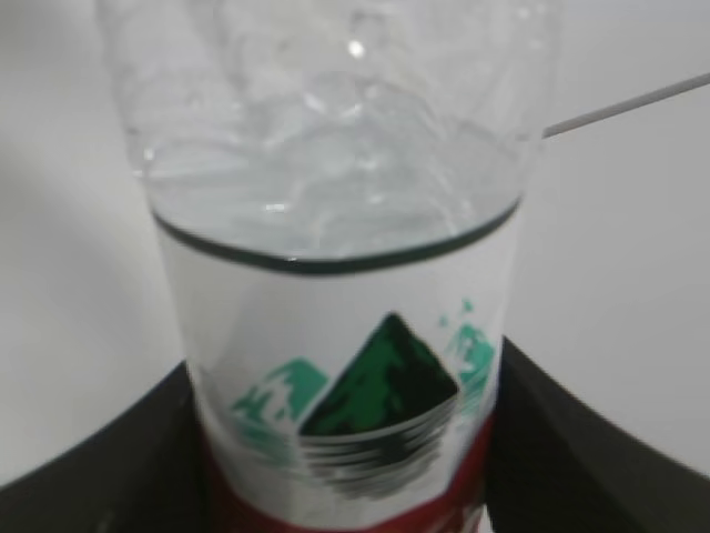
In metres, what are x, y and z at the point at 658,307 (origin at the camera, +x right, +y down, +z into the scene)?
(0.158, 0.032, 0.288)

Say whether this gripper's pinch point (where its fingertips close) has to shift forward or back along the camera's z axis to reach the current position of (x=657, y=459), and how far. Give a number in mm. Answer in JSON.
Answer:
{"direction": "back", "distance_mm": 50}

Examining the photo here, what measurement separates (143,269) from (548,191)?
233mm

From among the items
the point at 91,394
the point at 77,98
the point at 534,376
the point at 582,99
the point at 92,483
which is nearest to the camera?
the point at 92,483

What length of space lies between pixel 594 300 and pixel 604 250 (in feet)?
0.101

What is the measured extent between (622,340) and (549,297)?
0.041 meters

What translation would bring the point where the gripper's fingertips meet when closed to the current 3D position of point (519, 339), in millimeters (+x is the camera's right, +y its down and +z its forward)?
(90, 25, 177)

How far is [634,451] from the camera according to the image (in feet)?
0.241

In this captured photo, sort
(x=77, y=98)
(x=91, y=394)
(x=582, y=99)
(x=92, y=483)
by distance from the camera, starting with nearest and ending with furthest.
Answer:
(x=92, y=483) → (x=91, y=394) → (x=77, y=98) → (x=582, y=99)

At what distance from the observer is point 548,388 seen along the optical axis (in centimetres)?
9.1

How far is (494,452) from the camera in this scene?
9.8cm

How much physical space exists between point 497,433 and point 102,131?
0.251 m

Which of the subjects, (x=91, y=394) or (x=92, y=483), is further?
(x=91, y=394)

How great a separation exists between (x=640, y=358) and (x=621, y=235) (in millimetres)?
69

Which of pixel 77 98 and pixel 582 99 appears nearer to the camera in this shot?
pixel 77 98

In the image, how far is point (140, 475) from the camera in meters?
0.068

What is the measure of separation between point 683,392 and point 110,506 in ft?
0.930

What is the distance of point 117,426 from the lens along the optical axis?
8.0 cm

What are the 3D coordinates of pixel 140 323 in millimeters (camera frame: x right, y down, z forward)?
(-103, 37, 260)

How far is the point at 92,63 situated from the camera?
0.281 metres

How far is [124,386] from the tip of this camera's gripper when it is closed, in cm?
16.4

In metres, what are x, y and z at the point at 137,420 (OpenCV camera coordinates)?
(-0.033, 0.026, 0.082)

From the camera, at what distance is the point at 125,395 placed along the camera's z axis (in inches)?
9.57

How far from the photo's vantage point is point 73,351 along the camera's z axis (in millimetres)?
228

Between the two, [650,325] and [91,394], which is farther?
[650,325]

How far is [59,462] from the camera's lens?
0.235 ft

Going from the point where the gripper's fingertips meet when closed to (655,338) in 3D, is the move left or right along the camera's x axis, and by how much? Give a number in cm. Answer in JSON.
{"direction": "right", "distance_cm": 15.4}
